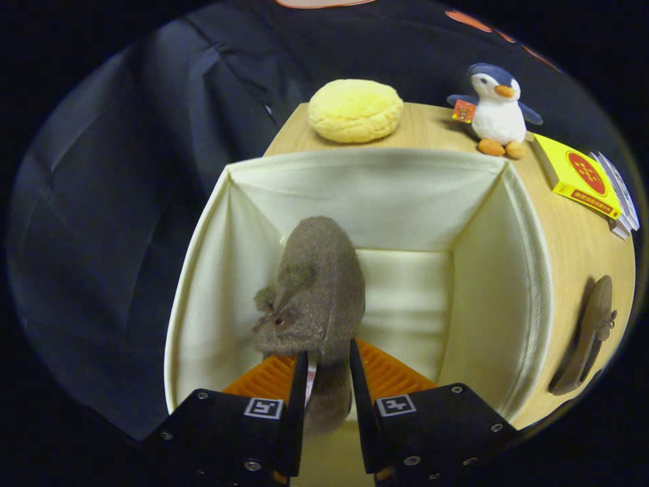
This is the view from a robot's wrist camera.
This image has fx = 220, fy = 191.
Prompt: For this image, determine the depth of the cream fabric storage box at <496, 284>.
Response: Its depth is about 11.5 centimeters.

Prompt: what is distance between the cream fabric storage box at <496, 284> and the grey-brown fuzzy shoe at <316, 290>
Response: About 12.4 centimeters, straight-line.

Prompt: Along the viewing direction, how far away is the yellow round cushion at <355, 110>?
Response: 27.5 centimeters or so.

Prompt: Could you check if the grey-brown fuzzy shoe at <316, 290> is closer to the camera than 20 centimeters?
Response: Yes

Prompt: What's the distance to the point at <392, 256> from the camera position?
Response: Maybe 24.2 centimeters.

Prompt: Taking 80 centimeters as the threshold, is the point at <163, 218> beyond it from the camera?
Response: No

